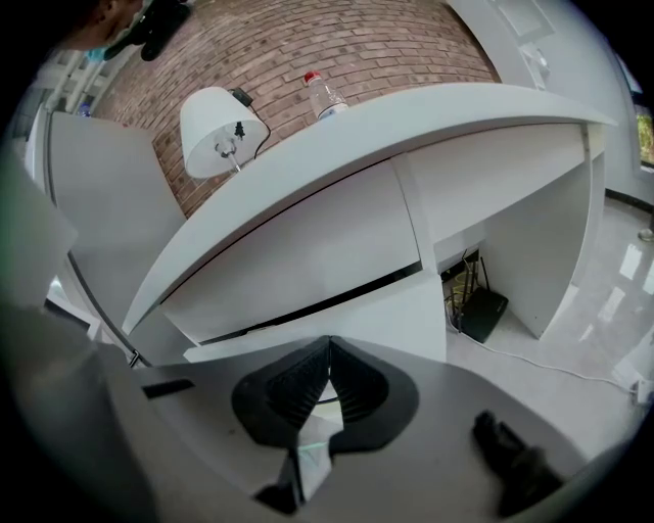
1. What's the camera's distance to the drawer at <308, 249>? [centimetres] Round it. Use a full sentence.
The z-distance from the camera to the drawer at <308, 249> is 11 cm.
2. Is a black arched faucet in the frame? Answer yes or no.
No.
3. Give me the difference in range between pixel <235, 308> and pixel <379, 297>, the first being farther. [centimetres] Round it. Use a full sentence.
Along the viewing axis, pixel <235, 308> lies beyond pixel <379, 297> by 3 cm.
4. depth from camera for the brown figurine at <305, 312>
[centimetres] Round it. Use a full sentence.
This image doesn't seem to have a brown figurine in it.
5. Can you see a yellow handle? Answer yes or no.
No.
